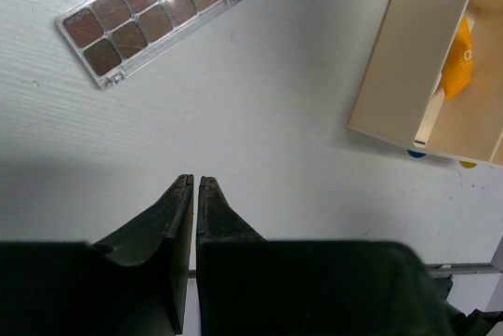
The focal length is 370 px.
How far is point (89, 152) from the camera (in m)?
0.252
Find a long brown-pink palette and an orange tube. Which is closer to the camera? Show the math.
Long brown-pink palette: at (153, 6), depth ≈ 23.9 cm
Orange tube: at (456, 60), depth ≈ 36.9 cm
Depths: 23.9 < 36.9
Closer: long brown-pink palette
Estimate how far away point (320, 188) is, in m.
0.374
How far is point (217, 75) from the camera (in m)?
0.280
